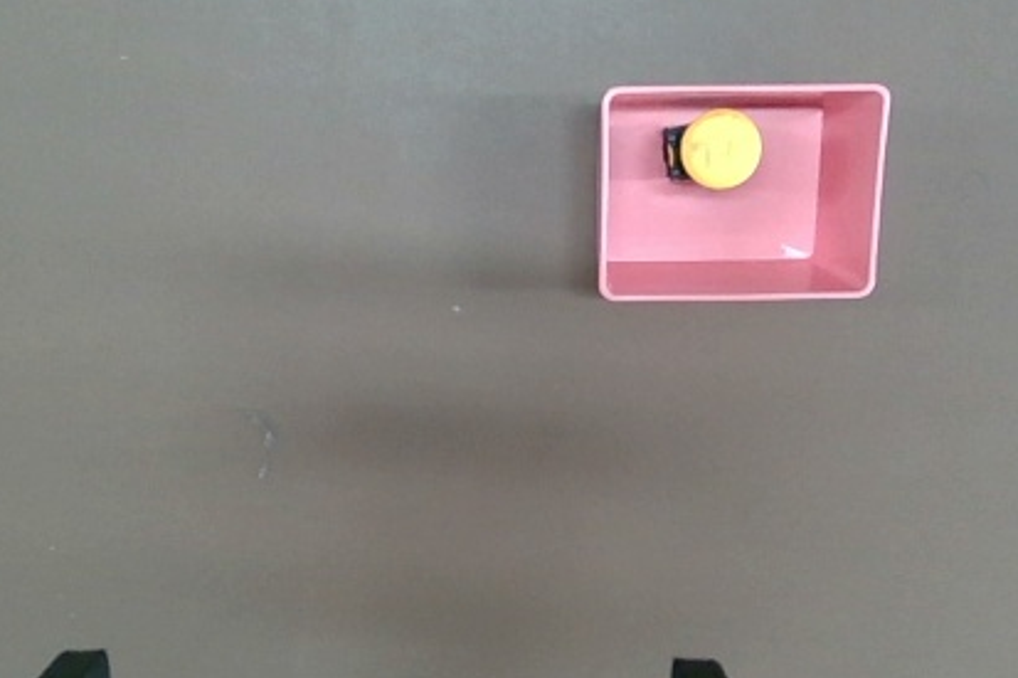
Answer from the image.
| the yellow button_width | 3.9 cm |
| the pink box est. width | 15.1 cm |
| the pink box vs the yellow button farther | the pink box |
